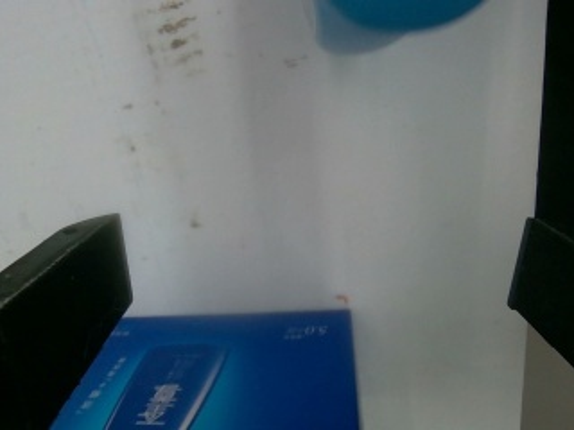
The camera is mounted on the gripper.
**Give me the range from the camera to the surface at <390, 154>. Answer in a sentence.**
The distance between the camera and the surface at <390, 154> comes out to 0.281 meters.

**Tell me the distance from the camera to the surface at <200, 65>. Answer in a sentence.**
The scene depth at the surface at <200, 65> is 0.274 meters.

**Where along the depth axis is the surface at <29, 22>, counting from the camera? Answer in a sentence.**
Judging by eye, the surface at <29, 22> is 0.277 meters from the camera.

